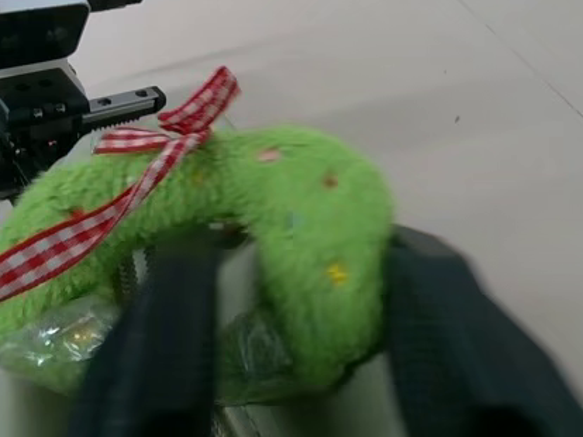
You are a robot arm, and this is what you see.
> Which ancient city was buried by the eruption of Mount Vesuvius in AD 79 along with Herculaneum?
The city was Pompeii.
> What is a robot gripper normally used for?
It is used to grasp, hold and move objects.
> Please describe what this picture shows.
A fuzzy green item with small colored spots and a checked ribbon tied on it lies between blurred dark gripper fingers, with a pale surface behind and black mechanical parts at the upper left.
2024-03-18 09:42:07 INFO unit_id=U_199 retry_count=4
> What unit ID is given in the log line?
The unit ID is U_199.
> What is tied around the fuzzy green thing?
A red-and-white checked ribbon.
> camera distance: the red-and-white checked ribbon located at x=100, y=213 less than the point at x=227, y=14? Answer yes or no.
Yes
